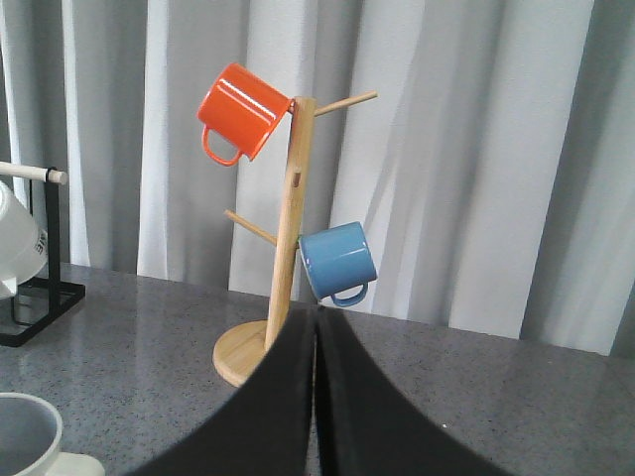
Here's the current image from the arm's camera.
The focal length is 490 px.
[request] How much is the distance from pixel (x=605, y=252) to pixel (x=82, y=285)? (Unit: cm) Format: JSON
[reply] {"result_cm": 66.9}
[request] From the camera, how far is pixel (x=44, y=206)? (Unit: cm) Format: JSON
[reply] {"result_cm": 56.6}
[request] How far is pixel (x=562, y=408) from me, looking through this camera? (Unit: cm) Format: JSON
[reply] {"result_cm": 54.2}
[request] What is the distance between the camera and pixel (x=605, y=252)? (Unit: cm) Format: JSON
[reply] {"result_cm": 62.3}
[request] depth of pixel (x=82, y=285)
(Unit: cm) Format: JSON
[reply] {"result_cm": 63.6}
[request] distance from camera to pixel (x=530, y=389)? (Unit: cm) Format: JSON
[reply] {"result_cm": 56.8}
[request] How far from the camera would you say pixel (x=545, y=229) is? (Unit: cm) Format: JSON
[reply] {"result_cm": 64.2}
